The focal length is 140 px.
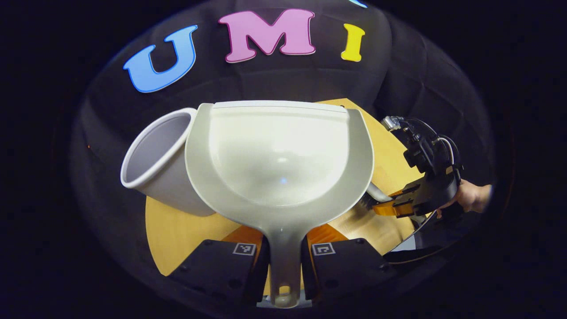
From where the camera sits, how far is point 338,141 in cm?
16.0

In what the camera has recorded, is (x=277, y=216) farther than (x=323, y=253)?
Yes

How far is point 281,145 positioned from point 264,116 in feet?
0.140

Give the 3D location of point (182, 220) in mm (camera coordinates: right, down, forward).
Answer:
(-302, 199, 312)

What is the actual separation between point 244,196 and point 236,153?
0.184ft

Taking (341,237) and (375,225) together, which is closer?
(341,237)

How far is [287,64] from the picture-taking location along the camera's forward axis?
0.445 m

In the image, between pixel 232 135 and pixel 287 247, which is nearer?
pixel 287 247

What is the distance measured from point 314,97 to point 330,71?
0.185 meters

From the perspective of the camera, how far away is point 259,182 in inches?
5.93

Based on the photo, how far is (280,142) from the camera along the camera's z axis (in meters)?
0.160

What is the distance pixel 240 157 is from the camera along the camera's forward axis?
0.156 metres

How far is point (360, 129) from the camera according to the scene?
5.78 inches

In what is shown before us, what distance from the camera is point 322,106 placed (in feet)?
0.504

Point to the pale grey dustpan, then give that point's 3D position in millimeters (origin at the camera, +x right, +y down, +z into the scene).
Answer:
[279,155], at (-4, -9, 160)

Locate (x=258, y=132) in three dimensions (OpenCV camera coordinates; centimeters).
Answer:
(-2.8, -4.0, 15.8)

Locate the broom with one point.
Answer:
[376,194]

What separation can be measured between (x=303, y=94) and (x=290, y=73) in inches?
5.62

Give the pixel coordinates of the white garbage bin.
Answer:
(156, 163)

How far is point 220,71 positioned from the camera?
379 mm
